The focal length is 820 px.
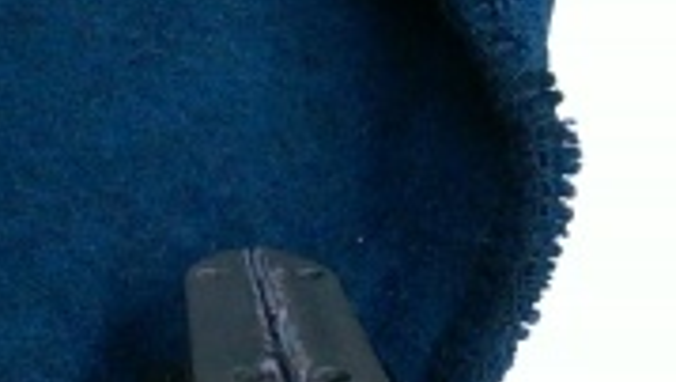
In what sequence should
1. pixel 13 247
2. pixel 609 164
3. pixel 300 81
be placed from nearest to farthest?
pixel 13 247 → pixel 300 81 → pixel 609 164

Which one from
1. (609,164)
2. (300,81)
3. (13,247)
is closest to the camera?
(13,247)

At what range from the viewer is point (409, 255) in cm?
11.3

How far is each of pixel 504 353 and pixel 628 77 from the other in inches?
2.73

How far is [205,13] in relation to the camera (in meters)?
0.12

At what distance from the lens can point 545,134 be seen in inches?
4.38

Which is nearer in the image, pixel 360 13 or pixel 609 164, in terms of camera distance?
pixel 360 13

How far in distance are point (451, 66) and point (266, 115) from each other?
0.093ft

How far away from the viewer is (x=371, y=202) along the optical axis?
0.12m

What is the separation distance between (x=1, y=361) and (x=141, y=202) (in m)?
0.03

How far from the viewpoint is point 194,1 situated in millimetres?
119

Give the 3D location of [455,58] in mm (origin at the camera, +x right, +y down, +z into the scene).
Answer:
(16, -19, 126)

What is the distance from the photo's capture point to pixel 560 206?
109 mm

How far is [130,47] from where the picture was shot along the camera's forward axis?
112mm

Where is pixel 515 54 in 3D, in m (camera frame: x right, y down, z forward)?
(0.023, -0.018, 0.116)

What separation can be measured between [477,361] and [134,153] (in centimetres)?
5.2

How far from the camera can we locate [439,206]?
115 millimetres

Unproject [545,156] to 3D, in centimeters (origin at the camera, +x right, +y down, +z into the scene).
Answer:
(2.5, -0.4, 11.0)

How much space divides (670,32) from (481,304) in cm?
8.3

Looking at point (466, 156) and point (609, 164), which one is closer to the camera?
point (466, 156)

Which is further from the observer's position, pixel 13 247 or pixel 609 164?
pixel 609 164

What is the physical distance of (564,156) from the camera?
11.1 cm
